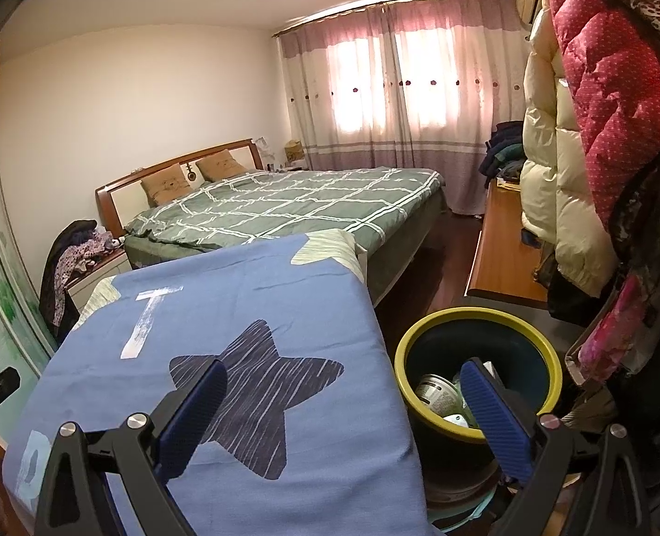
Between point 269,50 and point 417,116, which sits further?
point 269,50

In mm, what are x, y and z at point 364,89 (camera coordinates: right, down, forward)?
(370, -2076, 2801)

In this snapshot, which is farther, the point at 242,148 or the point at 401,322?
the point at 242,148

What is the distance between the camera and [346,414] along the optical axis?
24.0 cm

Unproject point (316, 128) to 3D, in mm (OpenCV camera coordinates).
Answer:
(-186, -1788, 3342)

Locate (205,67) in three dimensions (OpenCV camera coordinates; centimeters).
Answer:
(-142.1, -226.7, 238.4)

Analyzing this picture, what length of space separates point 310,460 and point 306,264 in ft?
1.14

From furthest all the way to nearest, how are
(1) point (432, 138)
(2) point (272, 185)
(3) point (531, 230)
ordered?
(1) point (432, 138) > (2) point (272, 185) > (3) point (531, 230)

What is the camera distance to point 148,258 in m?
1.62

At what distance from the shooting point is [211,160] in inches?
103.89

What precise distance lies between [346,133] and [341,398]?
3.42 meters

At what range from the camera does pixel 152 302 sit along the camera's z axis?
472 mm

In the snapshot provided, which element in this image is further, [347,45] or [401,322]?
[347,45]

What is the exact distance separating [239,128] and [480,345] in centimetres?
340.6

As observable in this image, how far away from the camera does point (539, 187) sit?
0.35m

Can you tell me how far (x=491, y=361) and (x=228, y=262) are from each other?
523mm

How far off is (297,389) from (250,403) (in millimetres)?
51

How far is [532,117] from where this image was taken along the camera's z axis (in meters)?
0.31

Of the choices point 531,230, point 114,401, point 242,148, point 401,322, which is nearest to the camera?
point 114,401

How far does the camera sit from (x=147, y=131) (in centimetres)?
208.3

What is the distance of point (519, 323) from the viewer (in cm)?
36.1

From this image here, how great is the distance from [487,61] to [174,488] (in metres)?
3.34

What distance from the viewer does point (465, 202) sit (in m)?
2.71
